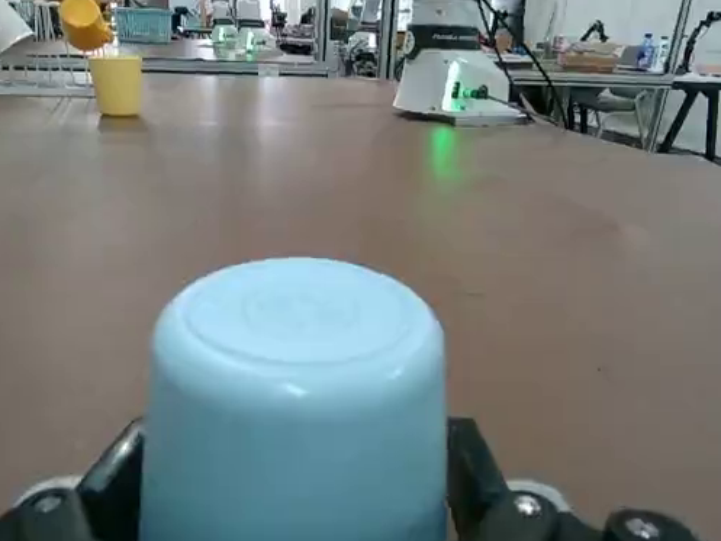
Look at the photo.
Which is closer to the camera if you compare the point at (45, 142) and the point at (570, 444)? The point at (570, 444).
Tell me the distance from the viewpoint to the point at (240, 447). 9.5 cm.
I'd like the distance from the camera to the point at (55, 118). 76.6 cm.
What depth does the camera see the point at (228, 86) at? 124.7 cm.
